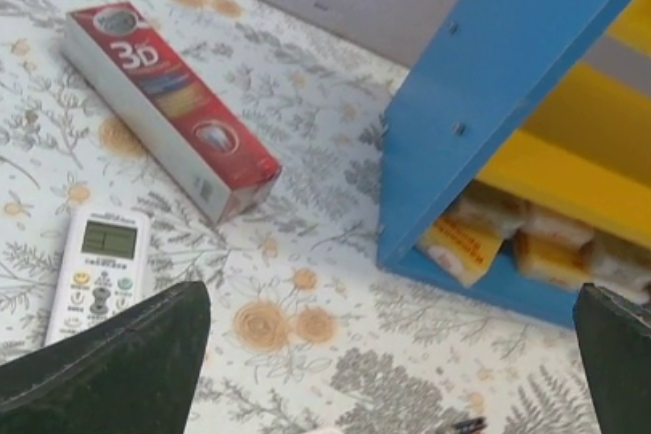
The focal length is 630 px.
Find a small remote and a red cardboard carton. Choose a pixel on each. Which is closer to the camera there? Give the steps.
Small remote: pixel (106, 243), depth ≈ 40.1 cm
Red cardboard carton: pixel (148, 85), depth ≈ 47.0 cm
Depths: 40.1 < 47.0
Closer to the camera: small remote
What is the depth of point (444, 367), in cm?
50.0
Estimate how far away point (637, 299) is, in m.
0.614
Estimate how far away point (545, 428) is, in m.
0.514
